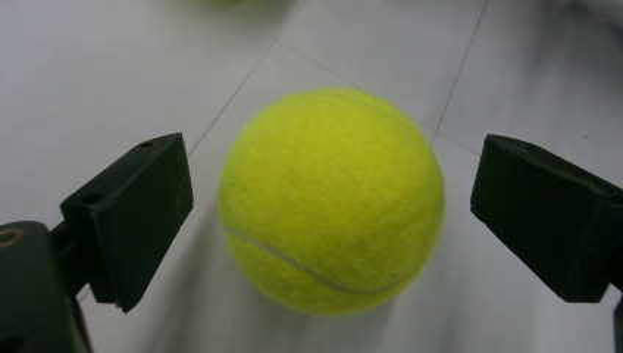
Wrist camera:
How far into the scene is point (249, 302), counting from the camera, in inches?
4.5 in
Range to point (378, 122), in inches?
3.1 in
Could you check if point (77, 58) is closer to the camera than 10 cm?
nope
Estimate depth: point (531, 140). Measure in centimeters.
17.1 cm
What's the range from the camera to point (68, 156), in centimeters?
12.0 cm
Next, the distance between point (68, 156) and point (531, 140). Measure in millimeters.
217 mm
